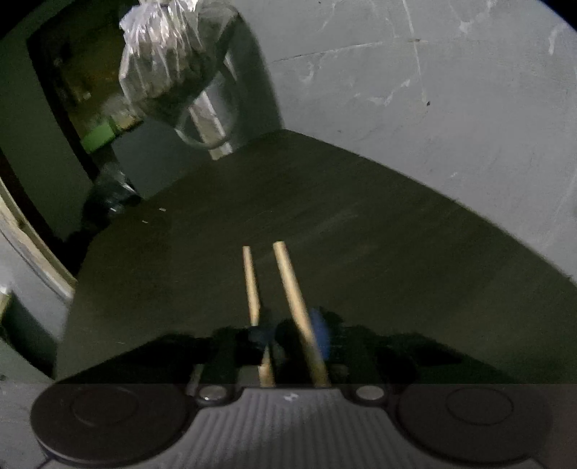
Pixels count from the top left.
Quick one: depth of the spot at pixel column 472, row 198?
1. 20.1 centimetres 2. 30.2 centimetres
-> 1
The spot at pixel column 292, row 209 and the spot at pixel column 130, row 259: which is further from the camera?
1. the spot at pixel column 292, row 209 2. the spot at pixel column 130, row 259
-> 2
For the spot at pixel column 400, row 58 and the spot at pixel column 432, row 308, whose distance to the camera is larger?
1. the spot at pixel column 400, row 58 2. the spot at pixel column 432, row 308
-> 1
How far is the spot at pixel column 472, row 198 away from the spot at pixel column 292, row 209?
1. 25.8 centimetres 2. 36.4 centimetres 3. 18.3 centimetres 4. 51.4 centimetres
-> 3
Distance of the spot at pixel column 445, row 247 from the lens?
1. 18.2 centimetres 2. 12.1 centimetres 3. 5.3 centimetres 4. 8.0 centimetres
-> 1
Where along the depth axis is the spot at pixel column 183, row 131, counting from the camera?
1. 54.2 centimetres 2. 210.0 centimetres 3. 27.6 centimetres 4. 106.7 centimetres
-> 1
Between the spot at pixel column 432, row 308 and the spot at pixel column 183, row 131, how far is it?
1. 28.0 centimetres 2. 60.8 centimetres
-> 2
